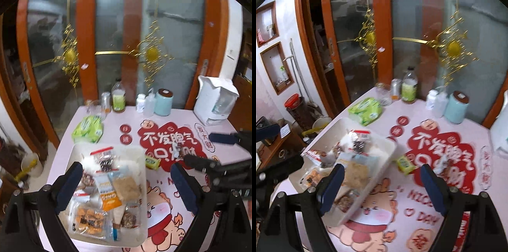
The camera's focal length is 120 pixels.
The 3D distance between the small yellow-green packet seen at 405,164 and the larger green bag seen at 366,110 comes to 29 centimeters.
The depth of the small yellow-green packet seen at 405,164 is 38 centimeters.
The estimated depth of the larger green bag seen at 366,110 from the camera is 53 centimeters.
The distance from the camera to the spot at 396,100 exceeds that to the spot at 304,181 by 35 centimeters.
Of the spot at 395,224 and the spot at 410,70, the more distant from the viewpoint is the spot at 410,70.
